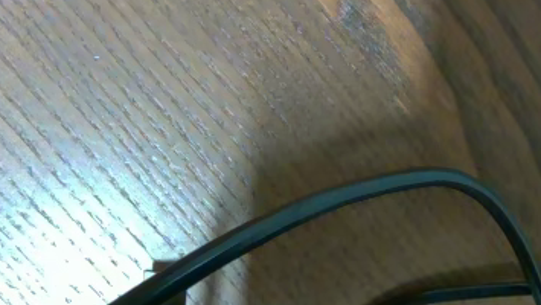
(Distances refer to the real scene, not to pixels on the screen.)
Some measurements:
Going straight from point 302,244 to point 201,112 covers 4.4cm.
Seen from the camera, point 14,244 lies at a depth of 13.3cm.
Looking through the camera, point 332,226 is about 13.3cm away.
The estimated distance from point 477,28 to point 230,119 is 7.2cm.
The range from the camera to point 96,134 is 13.3cm.
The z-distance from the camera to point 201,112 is 13.3cm.
